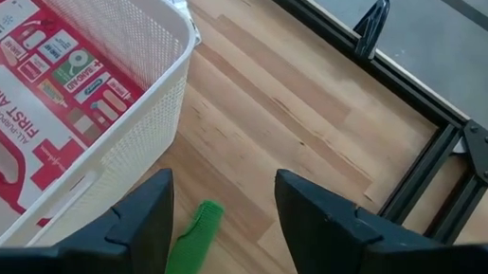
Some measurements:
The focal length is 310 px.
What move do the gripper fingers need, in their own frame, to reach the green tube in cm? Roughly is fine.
Left by 2 centimeters / down by 18 centimeters / forward by 17 centimeters

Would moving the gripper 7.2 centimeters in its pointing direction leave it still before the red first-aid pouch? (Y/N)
Y

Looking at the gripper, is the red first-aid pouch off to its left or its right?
Left

